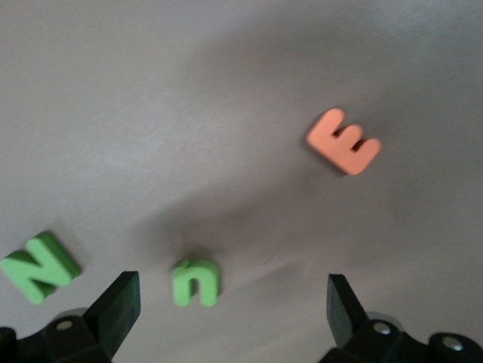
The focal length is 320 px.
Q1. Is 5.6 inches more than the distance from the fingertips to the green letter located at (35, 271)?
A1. Yes

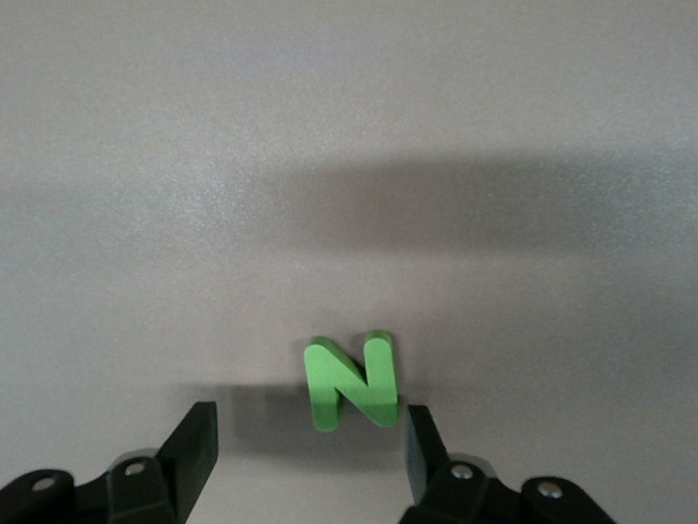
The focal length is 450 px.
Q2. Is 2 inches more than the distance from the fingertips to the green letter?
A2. Yes

